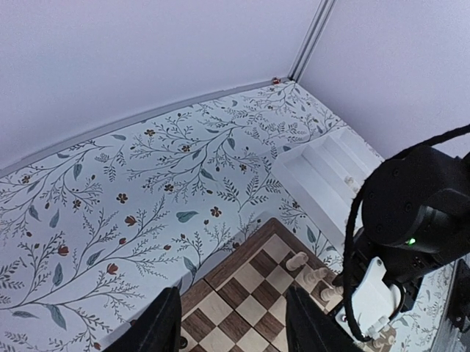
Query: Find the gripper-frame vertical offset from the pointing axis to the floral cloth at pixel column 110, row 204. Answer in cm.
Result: Move the gripper 9.8 cm down.
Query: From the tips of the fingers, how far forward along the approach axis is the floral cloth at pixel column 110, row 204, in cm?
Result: The floral cloth at pixel column 110, row 204 is 21.6 cm ahead.
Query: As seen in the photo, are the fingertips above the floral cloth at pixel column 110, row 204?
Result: No.
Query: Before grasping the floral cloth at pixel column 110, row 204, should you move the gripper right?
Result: no
